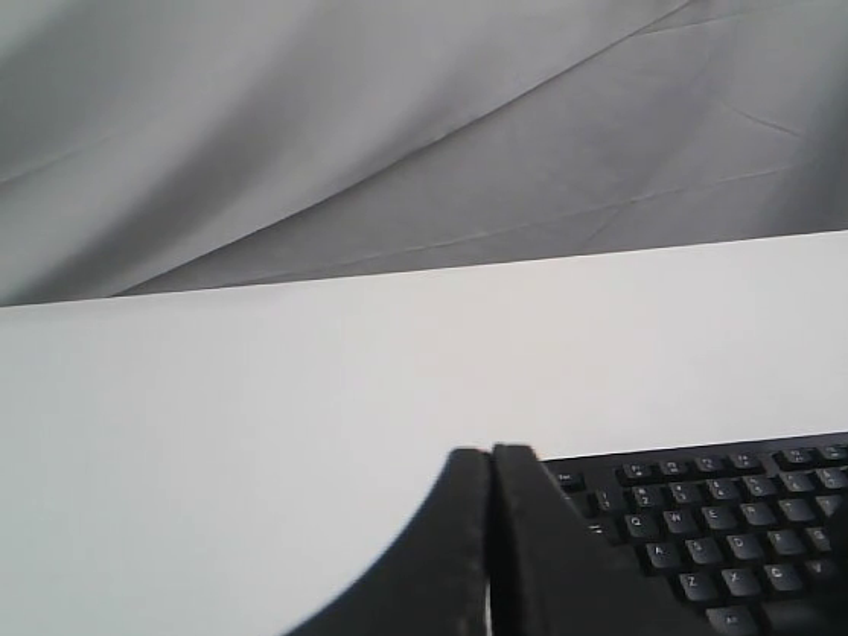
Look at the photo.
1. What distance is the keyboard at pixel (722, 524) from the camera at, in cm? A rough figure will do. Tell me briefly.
The keyboard lies at roughly 35 cm from the camera.
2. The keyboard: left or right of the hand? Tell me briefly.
The keyboard lies to the gripper's right.
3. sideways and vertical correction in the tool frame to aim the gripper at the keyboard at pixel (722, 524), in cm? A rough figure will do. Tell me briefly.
It's 11 cm right and 14 cm down.
